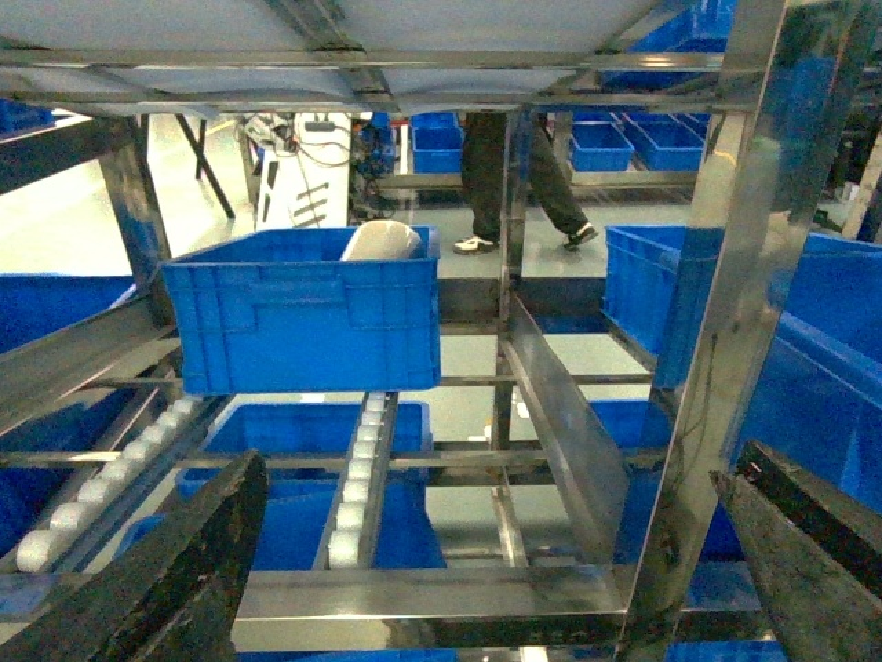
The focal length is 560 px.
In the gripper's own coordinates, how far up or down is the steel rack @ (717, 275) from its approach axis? down 3.3 centimetres
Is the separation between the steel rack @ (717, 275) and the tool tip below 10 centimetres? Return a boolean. false
